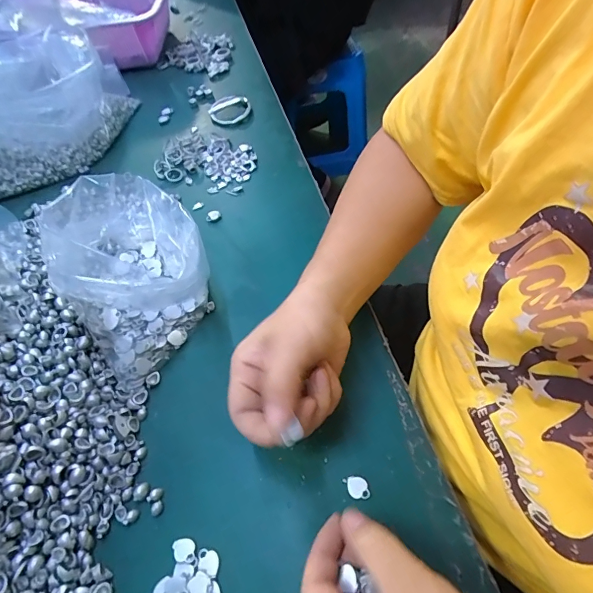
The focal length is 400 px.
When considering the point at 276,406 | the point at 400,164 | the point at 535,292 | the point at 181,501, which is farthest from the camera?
the point at 400,164

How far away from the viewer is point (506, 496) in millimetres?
196

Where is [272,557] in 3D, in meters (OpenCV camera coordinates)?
(-0.016, 0.171, 0.259)

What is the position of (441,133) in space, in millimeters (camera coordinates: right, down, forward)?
(102, -114, 278)

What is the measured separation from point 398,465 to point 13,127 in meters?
0.52

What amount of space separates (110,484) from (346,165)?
116.9 centimetres

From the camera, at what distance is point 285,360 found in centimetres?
24.0

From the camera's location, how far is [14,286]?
346mm

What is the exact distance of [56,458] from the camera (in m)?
0.28

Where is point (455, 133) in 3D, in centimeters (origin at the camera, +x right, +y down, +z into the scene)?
(10.7, -11.0, 26.7)

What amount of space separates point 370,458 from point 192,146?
423mm

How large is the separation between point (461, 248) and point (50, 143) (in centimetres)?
49.3

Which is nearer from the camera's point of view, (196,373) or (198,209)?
(196,373)

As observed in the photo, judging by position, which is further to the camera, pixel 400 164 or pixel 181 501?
pixel 400 164

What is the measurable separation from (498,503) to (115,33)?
69.4 centimetres

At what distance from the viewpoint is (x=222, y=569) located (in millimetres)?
254

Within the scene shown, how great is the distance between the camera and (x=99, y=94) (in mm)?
514

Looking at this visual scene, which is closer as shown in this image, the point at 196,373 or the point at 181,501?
the point at 181,501

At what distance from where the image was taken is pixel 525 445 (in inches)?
7.45

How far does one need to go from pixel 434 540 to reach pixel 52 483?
261 millimetres

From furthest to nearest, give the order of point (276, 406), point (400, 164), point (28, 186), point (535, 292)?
point (28, 186) → point (400, 164) → point (276, 406) → point (535, 292)

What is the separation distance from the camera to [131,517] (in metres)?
0.28

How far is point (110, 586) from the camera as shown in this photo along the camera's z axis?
0.829 feet
